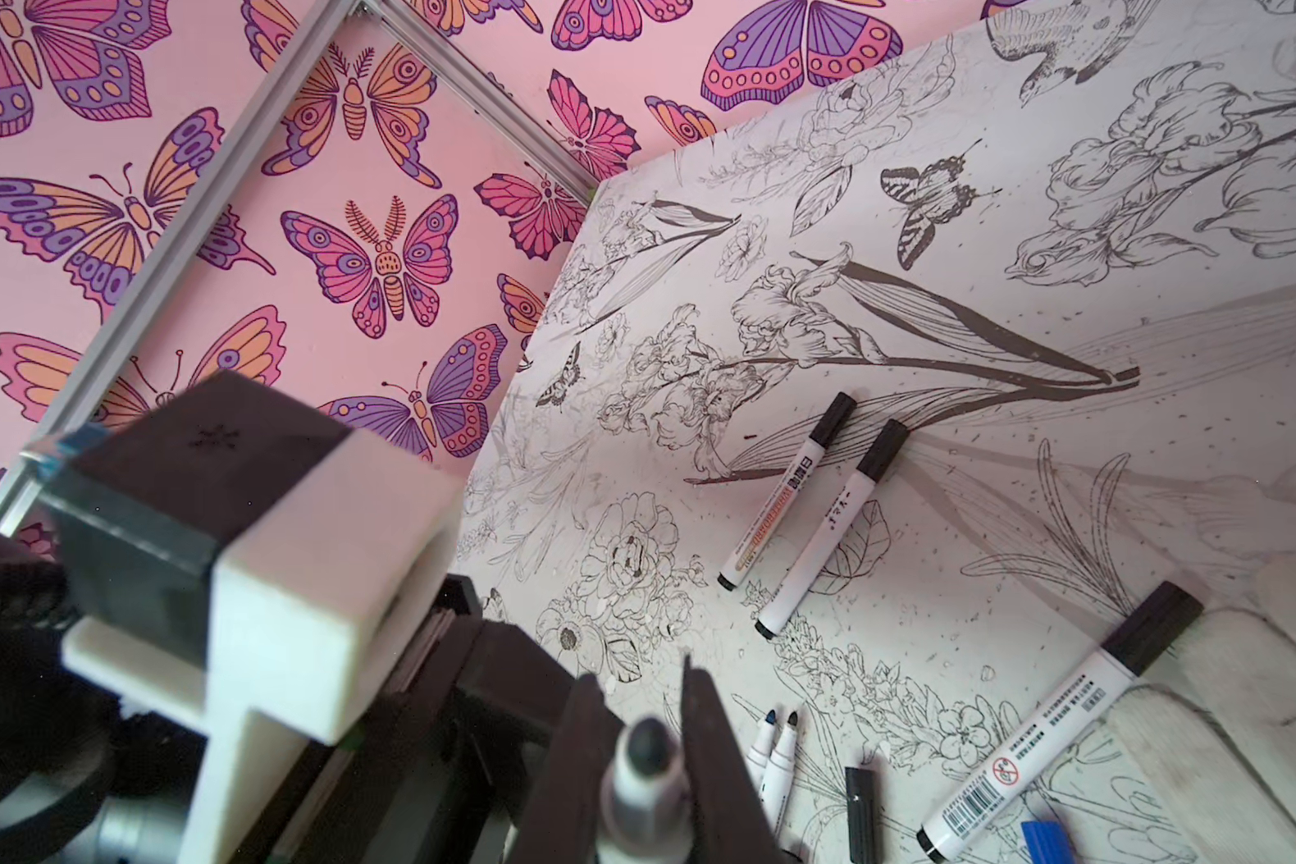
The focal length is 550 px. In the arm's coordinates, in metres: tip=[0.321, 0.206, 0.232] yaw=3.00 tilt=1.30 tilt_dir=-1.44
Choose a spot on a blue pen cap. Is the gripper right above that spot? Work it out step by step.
Blue pen cap: at (1044, 834)
Where the gripper would land: (643, 708)
Gap right in the image ~ 0.001 m
Gap up in the image ~ -0.003 m
Image right, in the arm's axes = (cos(yaw), sin(yaw)) = (cos(3.00), sin(3.00)) = (-0.990, 0.141)
Image up, in the arm's axes = (-sin(yaw), cos(yaw)) = (-0.141, -0.990)
Move = gap right * image right + gap up * image up = 0.001 * (-0.990, 0.141) + (-0.003) * (-0.141, -0.990) = (-0.001, 0.003) m
New position = tip + move = (0.321, 0.206) + (-0.001, 0.003) = (0.320, 0.209) m
Distance to move = sqrt((-0.001)**2 + 0.003**2) = 0.003 m
Lined up (within 0.02 m)? 0.003 < 0.02, so yes
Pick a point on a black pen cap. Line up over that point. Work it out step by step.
Black pen cap: at (1170, 609)
Where the gripper would land: (643, 708)
Gap right in the image ~ 0.070 m
Gap up in the image ~ 0.055 m
Image right, in the arm's axes = (cos(yaw), sin(yaw)) = (cos(3.00), sin(3.00)) = (-0.990, 0.141)
Image up, in the arm's axes = (-sin(yaw), cos(yaw)) = (-0.141, -0.990)
Move = gap right * image right + gap up * image up = 0.070 * (-0.990, 0.141) + 0.055 * (-0.141, -0.990) = (-0.077, -0.045) m
New position = tip + move = (0.321, 0.206) + (-0.077, -0.045) = (0.244, 0.161) m
Distance to move = sqrt((-0.077)**2 + (-0.045)**2) = 0.089 m
Lined up before the move (within 0.02 m)? 0.089 >= 0.02, so no
